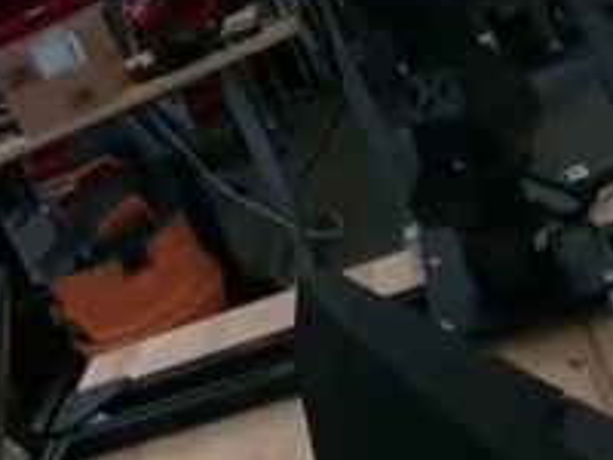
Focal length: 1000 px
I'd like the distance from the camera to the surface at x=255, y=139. about 3.017 m
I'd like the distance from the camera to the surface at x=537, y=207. about 0.723 m
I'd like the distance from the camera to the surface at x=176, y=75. about 2.820 m
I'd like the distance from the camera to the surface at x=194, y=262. about 2.854 m
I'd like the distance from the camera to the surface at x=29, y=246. about 3.420 m
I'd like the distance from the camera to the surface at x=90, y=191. about 2.996 m
